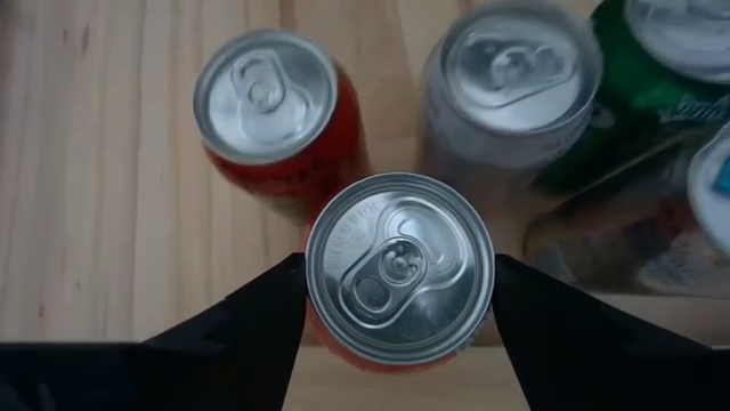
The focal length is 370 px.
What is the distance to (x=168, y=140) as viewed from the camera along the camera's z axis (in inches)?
10.76

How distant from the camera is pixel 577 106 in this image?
0.126 meters

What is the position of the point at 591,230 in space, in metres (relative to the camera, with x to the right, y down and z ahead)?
(0.093, 0.009, 0.153)

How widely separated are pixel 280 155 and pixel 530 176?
102mm

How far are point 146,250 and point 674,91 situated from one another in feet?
0.973

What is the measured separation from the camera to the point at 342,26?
283mm

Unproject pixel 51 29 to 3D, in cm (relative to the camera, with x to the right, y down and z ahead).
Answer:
(-26.8, -15.3, 31.0)

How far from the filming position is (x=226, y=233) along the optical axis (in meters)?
0.251

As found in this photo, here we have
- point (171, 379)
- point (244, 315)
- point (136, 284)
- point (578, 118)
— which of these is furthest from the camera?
point (136, 284)

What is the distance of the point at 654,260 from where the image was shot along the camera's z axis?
4.74 inches

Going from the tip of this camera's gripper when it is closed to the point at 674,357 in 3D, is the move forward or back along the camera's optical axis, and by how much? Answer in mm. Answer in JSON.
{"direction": "back", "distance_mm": 60}

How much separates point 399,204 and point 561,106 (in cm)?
6.8

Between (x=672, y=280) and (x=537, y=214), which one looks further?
(x=537, y=214)

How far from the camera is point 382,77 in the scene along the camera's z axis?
0.882 feet

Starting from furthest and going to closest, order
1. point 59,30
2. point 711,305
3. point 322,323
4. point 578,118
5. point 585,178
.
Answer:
point 59,30 → point 711,305 → point 585,178 → point 578,118 → point 322,323

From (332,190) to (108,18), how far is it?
0.288 metres

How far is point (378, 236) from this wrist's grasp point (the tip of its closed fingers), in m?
0.013

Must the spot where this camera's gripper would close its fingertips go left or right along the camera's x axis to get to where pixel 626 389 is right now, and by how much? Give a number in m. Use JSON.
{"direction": "right", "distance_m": 0.030}

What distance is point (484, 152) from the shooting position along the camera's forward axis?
0.133 meters

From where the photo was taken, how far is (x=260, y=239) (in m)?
0.248

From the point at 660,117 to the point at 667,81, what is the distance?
0.014m

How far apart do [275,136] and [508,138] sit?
82 mm

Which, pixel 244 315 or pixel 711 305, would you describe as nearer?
pixel 244 315

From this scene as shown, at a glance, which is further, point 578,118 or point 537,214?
point 537,214

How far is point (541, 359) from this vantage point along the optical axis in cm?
7.9

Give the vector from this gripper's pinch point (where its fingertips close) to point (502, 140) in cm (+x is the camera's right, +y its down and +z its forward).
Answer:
(3.7, -4.3, 1.9)

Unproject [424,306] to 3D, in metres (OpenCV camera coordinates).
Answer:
(0.016, 0.028, 0.105)
